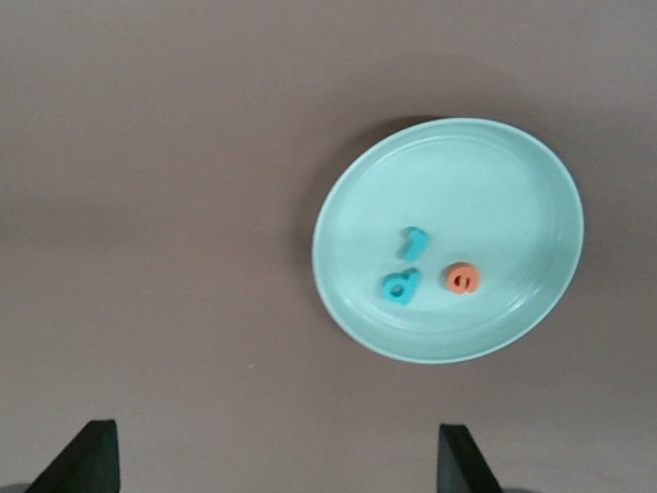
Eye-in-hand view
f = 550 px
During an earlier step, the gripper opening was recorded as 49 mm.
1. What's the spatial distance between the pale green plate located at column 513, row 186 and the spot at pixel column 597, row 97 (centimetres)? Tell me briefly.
Somewhere around 8.3 cm.
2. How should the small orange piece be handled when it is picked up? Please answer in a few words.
Pinch it gently by its sides.
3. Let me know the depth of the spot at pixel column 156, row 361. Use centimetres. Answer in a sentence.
It's 46.6 cm away.
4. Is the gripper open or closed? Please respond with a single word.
Open
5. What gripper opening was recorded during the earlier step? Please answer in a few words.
49 mm
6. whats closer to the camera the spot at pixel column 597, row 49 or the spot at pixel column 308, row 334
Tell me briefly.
Should be the spot at pixel column 597, row 49.
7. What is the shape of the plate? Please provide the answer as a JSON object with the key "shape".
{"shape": "round"}
